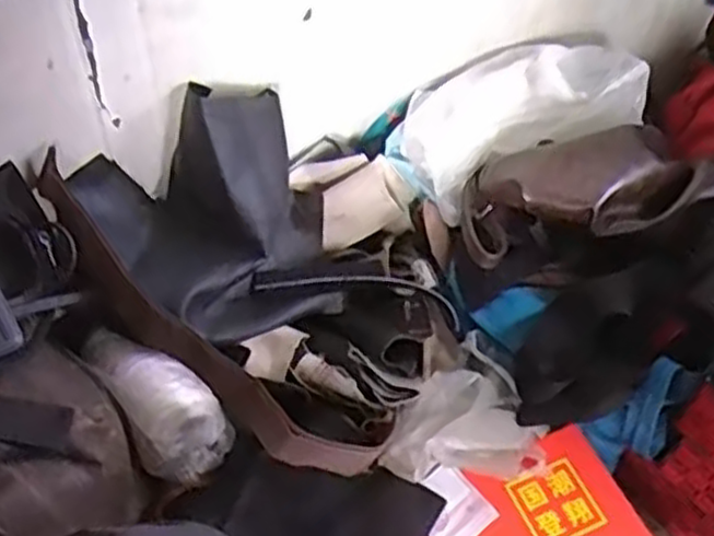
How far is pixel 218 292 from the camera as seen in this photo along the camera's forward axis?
701 millimetres

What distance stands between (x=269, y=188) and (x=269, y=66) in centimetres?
10.7

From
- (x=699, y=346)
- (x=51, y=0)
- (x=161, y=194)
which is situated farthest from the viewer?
(x=161, y=194)

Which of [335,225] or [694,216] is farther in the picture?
[335,225]

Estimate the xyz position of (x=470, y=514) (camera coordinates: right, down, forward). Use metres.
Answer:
(0.091, 0.198, 0.649)

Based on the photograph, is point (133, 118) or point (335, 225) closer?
point (133, 118)

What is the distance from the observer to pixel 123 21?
57.6 centimetres

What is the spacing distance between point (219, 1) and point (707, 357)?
47.5cm

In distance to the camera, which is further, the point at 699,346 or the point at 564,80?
the point at 564,80

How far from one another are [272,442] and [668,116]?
591mm

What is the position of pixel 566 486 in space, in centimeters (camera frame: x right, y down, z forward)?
(17.3, 18.0, 66.6)

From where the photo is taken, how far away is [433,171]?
0.728 meters

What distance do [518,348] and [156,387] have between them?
0.309 m

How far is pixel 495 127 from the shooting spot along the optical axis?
2.441 ft

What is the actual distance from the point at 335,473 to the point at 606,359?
234 mm

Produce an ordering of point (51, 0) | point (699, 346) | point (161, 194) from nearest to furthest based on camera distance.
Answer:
point (51, 0) < point (699, 346) < point (161, 194)

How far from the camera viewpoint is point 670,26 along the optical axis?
2.843 ft

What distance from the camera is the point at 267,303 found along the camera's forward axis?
2.329ft

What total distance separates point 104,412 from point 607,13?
61.1cm

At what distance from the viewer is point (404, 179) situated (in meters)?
0.747

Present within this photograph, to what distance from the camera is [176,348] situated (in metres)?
0.599

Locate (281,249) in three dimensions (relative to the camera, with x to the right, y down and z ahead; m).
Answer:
(-0.069, -0.016, 0.738)

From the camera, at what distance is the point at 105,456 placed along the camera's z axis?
0.594m
